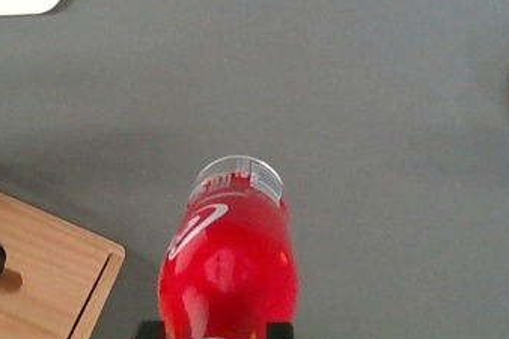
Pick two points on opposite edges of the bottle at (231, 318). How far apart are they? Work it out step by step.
True span ≈ 4.3 cm
Opposite edges: (161, 318), (291, 318)
Span in the image = 291 - 161 = 130 px
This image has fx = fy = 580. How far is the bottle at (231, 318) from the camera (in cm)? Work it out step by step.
Distance from the camera = focal length * true span / span in the image = 580 * 4.3 / 130 = 19.2 cm
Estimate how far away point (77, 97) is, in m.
0.59
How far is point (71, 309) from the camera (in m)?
0.54
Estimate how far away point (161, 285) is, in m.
0.20
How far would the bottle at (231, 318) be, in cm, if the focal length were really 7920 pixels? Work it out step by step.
Distance from the camera = focal length * true span / span in the image = 7920 * 4.3 / 130 = 262.0 cm
